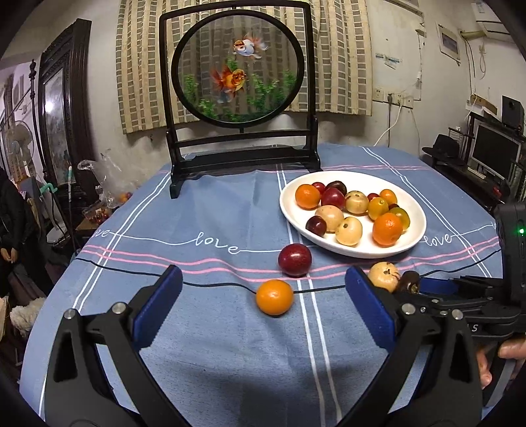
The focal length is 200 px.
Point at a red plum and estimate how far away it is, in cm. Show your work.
Location: (295, 259)
Edges: (277, 260), (312, 260)
Size in pixels = 312 − 277 = 35 px
True size ≈ 3.9 cm
Depth = focal length × true size / size in pixels = 200 × 3.9 / 35 = 22.3 cm
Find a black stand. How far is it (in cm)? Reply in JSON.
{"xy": [241, 98], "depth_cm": 40.9}
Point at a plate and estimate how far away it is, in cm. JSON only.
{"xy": [415, 236], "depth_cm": 23.2}
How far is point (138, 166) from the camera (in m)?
1.16
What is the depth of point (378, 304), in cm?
7.2
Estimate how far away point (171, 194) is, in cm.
41.9
